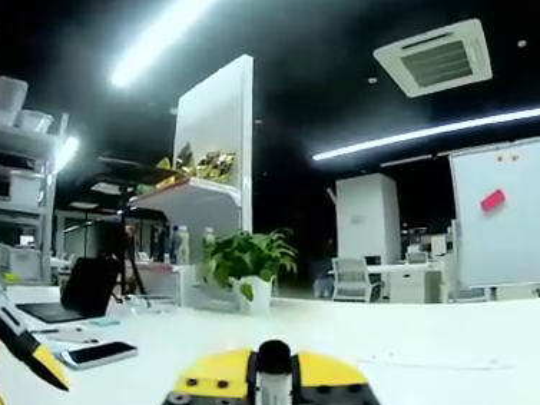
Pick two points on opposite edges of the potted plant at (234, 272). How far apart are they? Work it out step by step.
Physical span ≈ 28.7 cm
Edge pixels: (206, 272), (280, 272)
Span in the image = 280 − 206 = 74 px
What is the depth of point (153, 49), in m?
2.26
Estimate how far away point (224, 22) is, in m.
2.17
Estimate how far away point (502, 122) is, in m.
3.54
